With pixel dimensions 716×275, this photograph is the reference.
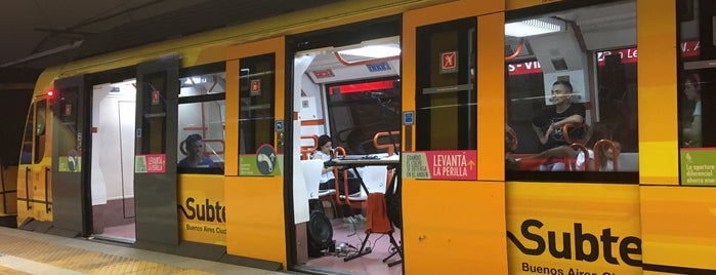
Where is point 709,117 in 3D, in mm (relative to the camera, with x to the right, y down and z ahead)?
(1758, -100, 2592)

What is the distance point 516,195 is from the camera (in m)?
3.18

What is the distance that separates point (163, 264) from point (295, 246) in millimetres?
1395

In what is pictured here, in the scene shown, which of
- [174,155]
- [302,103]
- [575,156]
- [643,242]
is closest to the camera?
[643,242]

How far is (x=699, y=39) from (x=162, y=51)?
4.87m

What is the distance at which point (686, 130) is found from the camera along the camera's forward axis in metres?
2.64

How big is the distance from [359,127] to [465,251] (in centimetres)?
516

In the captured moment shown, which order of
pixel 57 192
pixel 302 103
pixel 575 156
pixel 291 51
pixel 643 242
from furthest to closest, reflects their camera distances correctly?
1. pixel 302 103
2. pixel 57 192
3. pixel 291 51
4. pixel 575 156
5. pixel 643 242

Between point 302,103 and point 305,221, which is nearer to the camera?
point 305,221

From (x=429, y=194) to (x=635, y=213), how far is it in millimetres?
1236

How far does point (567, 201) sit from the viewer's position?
3.00 m

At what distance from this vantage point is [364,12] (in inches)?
157

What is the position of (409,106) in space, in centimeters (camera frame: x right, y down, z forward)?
(36, -22, 362)

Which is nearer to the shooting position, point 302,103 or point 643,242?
point 643,242

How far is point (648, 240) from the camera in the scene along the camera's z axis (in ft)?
8.84

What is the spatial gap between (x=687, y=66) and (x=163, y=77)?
468 centimetres

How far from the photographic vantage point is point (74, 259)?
5.32 m

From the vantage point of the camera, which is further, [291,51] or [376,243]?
[376,243]

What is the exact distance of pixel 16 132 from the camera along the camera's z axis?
358 inches

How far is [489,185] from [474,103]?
21.0 inches

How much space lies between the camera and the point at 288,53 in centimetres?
448

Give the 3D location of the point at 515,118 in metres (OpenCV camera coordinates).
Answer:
(1.02, -0.12, 3.36)

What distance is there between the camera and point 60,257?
213 inches
